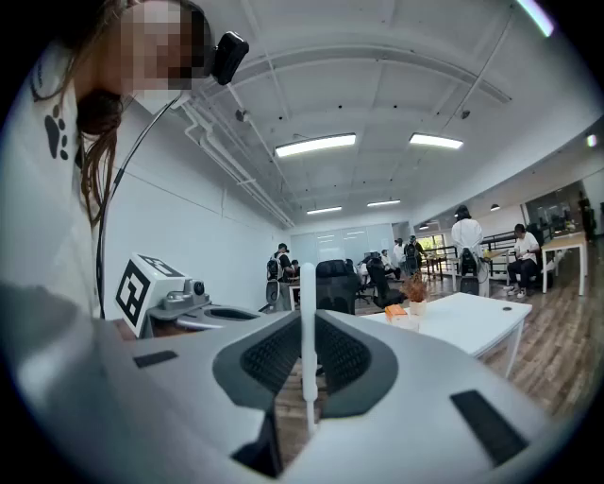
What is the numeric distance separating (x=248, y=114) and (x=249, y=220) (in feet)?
8.035

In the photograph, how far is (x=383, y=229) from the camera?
5032mm

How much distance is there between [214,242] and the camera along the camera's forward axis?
2222 millimetres

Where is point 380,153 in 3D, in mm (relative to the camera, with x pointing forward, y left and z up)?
(3190, -2015, 2305)

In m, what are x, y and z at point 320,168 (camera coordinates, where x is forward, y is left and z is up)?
(3.768, -0.437, 2.022)

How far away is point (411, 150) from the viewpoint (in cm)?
293.0

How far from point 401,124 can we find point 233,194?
12.876 ft

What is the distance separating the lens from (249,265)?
10.509 ft

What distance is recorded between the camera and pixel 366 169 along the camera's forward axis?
154.59 inches

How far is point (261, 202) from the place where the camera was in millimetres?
3432

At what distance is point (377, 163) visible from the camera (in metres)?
3.579

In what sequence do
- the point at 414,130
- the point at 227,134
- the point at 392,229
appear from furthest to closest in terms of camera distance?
the point at 392,229, the point at 414,130, the point at 227,134

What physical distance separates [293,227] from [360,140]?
12.451 ft

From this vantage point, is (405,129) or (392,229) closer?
(405,129)

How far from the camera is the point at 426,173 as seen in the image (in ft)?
12.016

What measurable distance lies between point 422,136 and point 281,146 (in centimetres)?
222.1

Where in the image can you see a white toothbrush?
[309, 313]

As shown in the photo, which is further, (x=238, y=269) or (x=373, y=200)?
(x=373, y=200)
